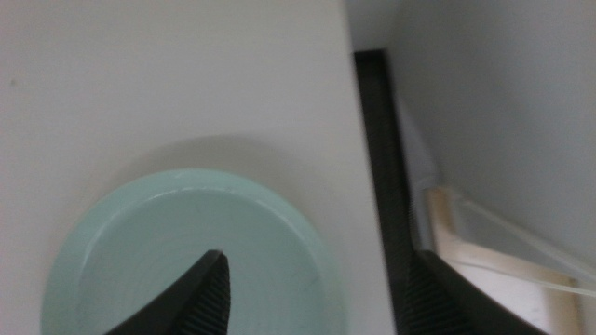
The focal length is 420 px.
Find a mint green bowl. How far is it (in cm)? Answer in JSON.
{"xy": [181, 213], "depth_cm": 27.6}
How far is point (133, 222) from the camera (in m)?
0.277
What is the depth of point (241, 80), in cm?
28.2
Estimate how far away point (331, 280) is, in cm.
27.2
